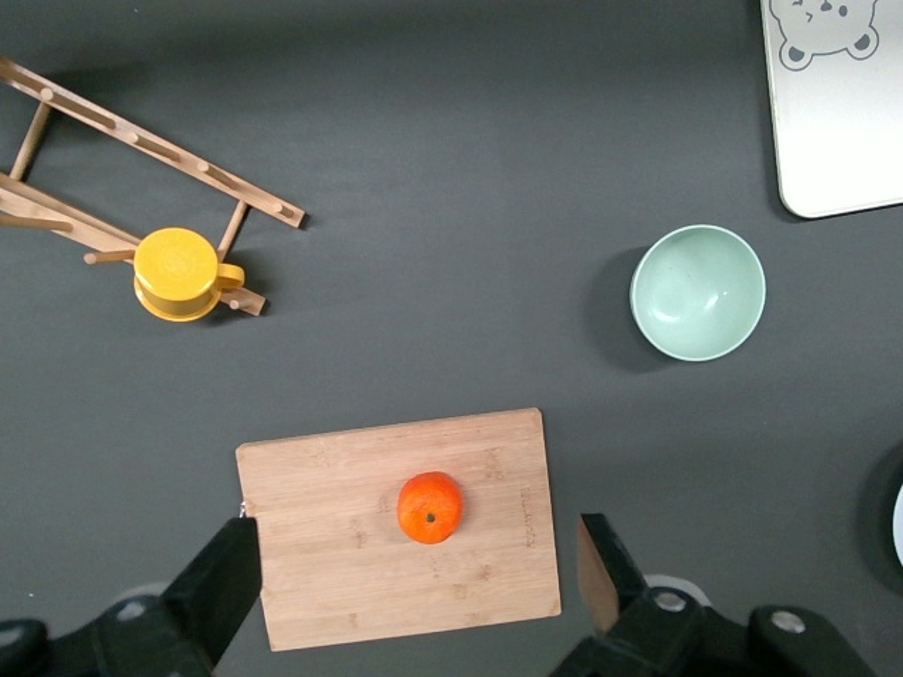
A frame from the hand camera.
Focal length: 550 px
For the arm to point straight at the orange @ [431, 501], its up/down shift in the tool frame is 4.9 in down.
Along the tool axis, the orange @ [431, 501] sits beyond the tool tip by 14.3 in.
